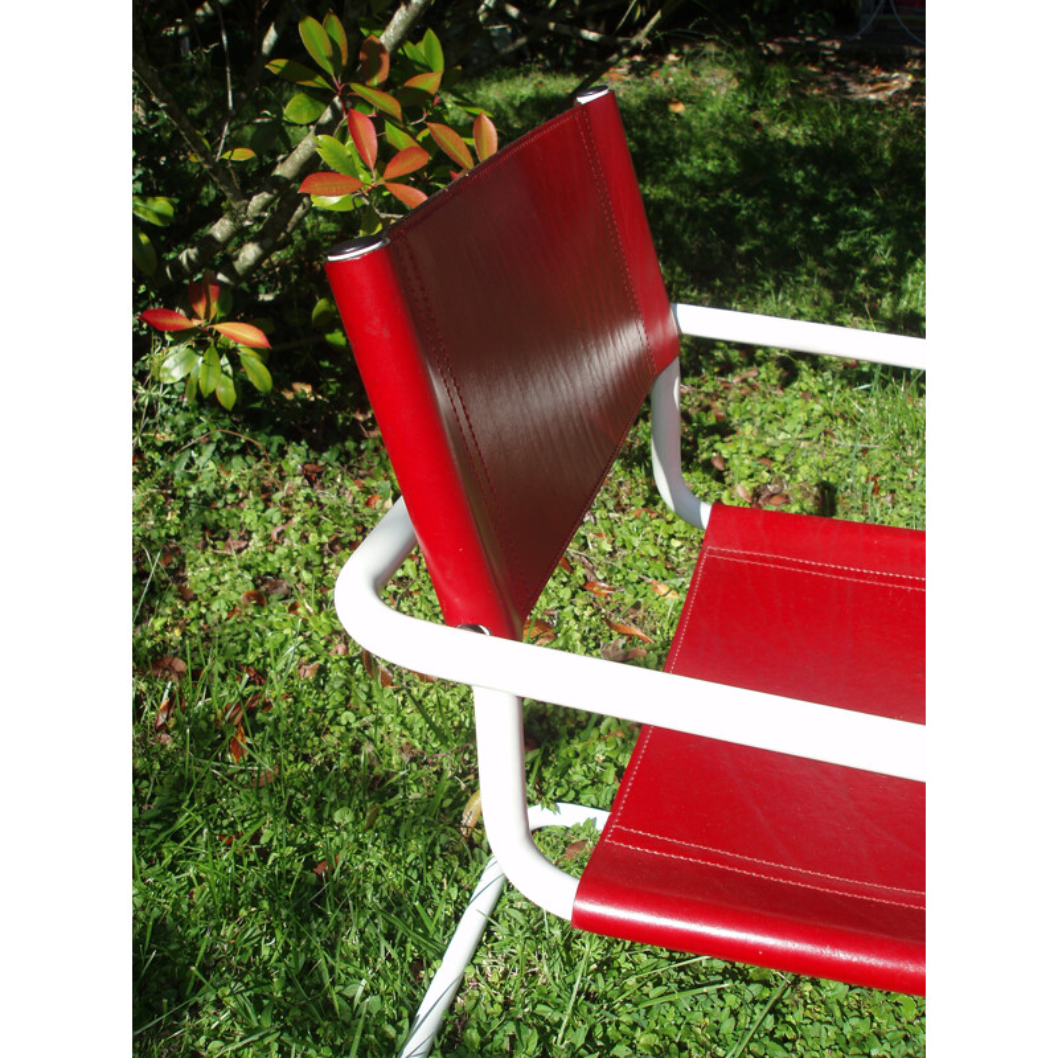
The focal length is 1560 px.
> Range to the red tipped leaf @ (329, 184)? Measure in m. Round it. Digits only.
1.5
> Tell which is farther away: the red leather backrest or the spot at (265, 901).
spot at (265, 901)
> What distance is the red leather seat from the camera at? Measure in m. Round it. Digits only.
1.2
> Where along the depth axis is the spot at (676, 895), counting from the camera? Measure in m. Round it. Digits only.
1.1
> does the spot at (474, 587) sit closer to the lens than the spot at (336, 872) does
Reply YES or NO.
YES
